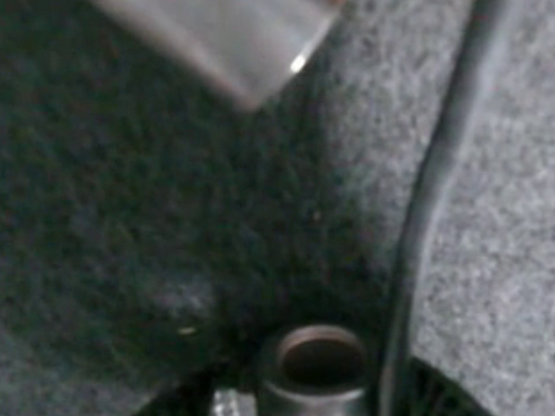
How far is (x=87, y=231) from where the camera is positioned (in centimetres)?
14.2

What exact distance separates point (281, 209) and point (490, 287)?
0.134 ft

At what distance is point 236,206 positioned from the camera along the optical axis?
0.139 meters

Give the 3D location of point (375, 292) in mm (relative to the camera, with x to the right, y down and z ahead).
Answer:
(18, 16, 144)

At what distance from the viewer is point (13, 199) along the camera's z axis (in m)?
0.140

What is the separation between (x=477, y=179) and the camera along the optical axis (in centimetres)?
13.2

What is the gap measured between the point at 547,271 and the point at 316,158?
47mm

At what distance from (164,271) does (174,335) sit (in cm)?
1.4

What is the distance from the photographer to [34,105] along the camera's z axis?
132 mm

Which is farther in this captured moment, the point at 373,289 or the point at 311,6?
the point at 373,289

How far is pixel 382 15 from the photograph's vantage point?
0.402 feet

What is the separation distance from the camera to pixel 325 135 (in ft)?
0.432

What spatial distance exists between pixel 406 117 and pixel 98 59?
0.160ft

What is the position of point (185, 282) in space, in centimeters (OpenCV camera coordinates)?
(-1.7, 1.3, 14.6)

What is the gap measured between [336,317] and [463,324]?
0.080 ft

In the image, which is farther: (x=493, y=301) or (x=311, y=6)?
(x=493, y=301)

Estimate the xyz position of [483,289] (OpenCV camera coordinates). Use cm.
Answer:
(3.8, 1.5, 14.3)

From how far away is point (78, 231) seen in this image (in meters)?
0.142

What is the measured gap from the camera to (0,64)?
0.129 meters

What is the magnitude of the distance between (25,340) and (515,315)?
9.1 cm
